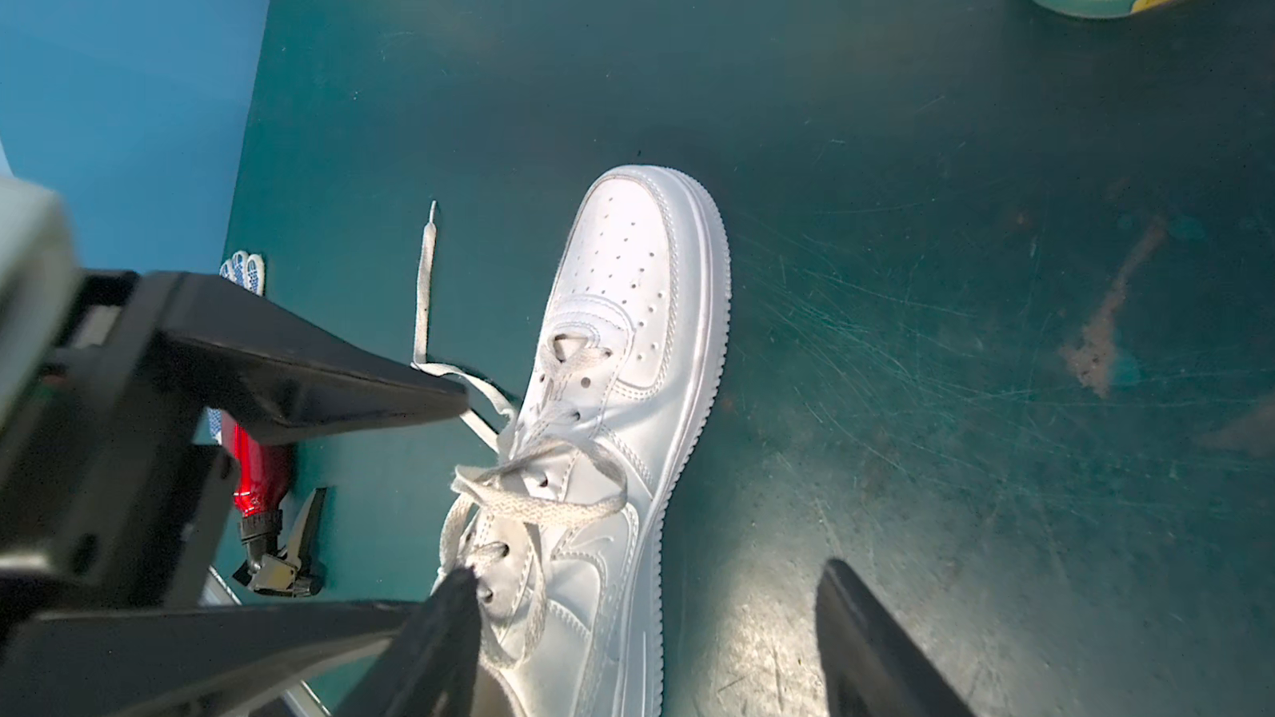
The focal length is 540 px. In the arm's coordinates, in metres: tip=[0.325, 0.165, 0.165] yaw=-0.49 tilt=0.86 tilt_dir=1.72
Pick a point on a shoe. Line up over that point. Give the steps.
Shoe: pixel (629, 310)
Where the gripper would land: (845, 477)
Offset right in the image ~ -0.064 m
Offset up in the image ~ 0.063 m
Image right, in the arm's axes = (cos(yaw), sin(yaw)) = (cos(-0.49), sin(-0.49)) = (0.882, -0.471)
Image up, in the arm's axes = (-sin(yaw), cos(yaw)) = (0.471, 0.882)
Move = offset right * image right + offset up * image up = -0.064 * (0.882, -0.471) + 0.063 * (0.471, 0.882) = (-0.027, 0.086) m
New position = tip + move = (0.325, 0.165) + (-0.027, 0.086) = (0.298, 0.251) m
Distance to move = sqrt((-0.027)**2 + 0.086**2) = 0.090 m
Already lined up (within 0.02 m)? 0.090 >= 0.02, so no
